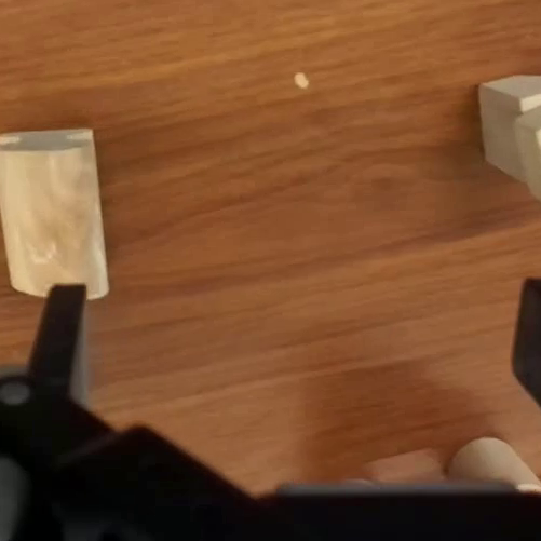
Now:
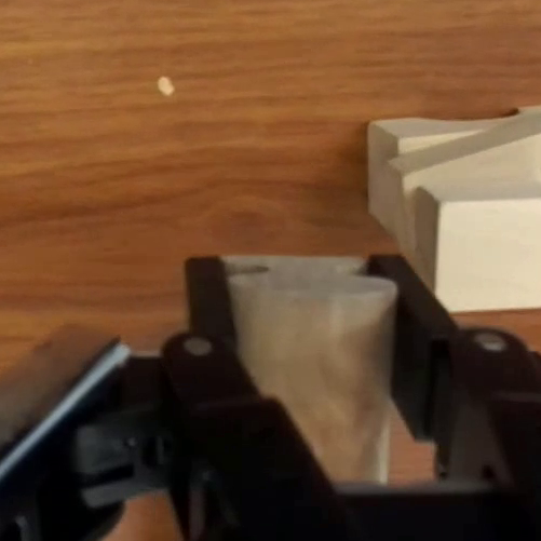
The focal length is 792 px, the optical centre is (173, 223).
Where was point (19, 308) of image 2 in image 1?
[191, 291]
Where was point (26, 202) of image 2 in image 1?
[189, 199]
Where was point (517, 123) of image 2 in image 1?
out of view
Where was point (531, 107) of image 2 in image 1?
out of view
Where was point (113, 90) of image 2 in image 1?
[257, 91]
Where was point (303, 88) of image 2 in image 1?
[419, 64]
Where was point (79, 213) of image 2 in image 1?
[236, 202]
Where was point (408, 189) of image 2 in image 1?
out of view
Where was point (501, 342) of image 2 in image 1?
on the gripper
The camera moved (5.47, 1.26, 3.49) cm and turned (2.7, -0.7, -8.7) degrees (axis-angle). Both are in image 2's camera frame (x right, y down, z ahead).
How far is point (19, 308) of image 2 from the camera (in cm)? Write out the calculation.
Match in image 1: (191, 291)
Lens distortion: small
With the camera's turn undone = (191, 291) rotated by (-2.7, 0.7, 8.7) degrees = (187, 331)
Parallax in x = 187 − 19 = 168 px
Pixels from centre = 187 − 173 = 14 px
Depth = (focal length × move right − pixels from centre × move ahead) ÷ parallax = (792 × 5.47 − 14 × 3.49) ÷ 168 = (4332.24 − 48.86) ÷ 168 = 4283.38 ÷ 168 = 25.5 cm
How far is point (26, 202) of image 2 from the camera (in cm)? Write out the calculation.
Match in image 1: (189, 199)
Lens distortion: small
With the camera's turn undone = (189, 199) rotated by (-2.7, 0.7, 8.7) degrees = (199, 240)
Parallax in x = 199 − 26 = 173 px
Pixels from centre = 199 − 173 = 26 px
Depth = (focal length × move right − pixels from centre × move ahead) ÷ parallax = (792 × 5.47 − 26 × 3.49) ÷ 173 = (4332.24 − 90.74) ÷ 173 = 4241.5 ÷ 173 = 24.5 cm
